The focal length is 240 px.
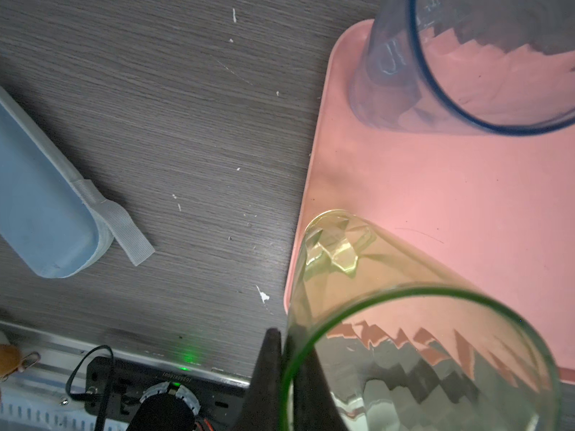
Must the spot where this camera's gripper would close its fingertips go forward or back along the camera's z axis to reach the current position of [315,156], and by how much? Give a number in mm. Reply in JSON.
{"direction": "forward", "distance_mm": 125}

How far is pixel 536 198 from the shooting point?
22.7 cm

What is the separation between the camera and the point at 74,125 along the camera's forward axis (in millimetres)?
221

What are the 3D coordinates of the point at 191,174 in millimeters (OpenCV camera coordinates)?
(-92, -38, 230)

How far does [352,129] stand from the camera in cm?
21.5

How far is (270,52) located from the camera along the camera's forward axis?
203 mm

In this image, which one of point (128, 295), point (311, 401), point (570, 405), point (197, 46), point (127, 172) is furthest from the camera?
point (570, 405)

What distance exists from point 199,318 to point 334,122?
0.24 m

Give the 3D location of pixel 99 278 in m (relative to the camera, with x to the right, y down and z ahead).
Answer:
(-0.202, 0.063, 0.259)

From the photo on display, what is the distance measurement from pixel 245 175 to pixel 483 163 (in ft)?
0.72

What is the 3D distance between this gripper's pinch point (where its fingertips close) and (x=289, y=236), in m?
0.15

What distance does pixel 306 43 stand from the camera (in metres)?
0.20

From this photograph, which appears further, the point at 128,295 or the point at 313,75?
the point at 128,295

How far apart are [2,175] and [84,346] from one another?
18.9cm

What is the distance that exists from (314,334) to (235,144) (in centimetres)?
18.4

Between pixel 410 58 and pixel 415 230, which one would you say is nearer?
pixel 410 58

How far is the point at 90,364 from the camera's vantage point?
0.913 feet

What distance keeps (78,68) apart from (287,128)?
7.63 inches

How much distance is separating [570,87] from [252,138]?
0.19 m

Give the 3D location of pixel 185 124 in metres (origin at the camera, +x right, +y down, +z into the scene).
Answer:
(-0.094, -0.079, 0.218)

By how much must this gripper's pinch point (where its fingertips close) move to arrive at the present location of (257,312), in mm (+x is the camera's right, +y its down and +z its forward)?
(-31, 50, 168)

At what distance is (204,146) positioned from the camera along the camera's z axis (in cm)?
22.3

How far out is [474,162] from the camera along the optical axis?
0.22 meters

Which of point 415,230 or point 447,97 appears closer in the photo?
point 447,97

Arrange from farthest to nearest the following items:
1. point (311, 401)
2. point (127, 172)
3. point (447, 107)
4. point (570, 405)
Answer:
point (570, 405)
point (127, 172)
point (447, 107)
point (311, 401)

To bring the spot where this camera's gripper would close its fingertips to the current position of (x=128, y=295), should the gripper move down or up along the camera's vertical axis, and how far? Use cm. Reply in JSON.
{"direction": "down", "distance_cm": 3.3}

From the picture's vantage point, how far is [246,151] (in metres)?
0.22
